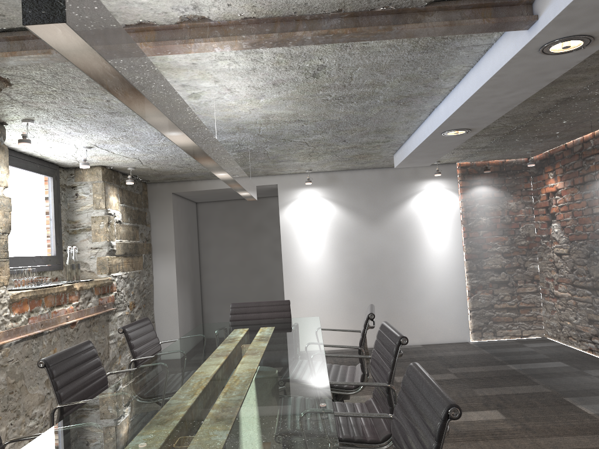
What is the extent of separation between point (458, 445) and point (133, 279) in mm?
3744

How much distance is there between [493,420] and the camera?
3.48m

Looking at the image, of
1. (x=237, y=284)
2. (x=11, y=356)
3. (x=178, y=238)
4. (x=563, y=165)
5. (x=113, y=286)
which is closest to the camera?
(x=11, y=356)

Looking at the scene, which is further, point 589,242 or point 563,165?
point 563,165

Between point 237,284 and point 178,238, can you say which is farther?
point 237,284

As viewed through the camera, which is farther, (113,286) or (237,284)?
(237,284)

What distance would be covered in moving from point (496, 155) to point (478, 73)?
7.97 ft

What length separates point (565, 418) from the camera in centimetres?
344

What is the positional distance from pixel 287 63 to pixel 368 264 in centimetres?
399

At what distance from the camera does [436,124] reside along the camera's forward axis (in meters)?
3.64

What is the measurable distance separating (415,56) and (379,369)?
5.02 feet

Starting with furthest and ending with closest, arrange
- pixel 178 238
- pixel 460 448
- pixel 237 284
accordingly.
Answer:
pixel 237 284, pixel 178 238, pixel 460 448

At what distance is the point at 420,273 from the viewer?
6.22 metres

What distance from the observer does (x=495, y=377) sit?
14.8 ft

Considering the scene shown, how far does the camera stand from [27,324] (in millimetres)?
3401

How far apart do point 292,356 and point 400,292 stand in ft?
12.8

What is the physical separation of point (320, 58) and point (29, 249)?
3.08 meters

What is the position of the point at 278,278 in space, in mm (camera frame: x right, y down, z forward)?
(-313, 794, 7608)

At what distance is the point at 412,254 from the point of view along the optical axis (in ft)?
20.4

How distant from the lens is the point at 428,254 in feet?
20.4

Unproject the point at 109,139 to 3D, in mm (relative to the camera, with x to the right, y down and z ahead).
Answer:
(-1437, -644, 3926)

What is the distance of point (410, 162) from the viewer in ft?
16.8

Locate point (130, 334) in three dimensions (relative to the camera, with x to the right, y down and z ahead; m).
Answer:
(-1.01, 0.66, 3.11)
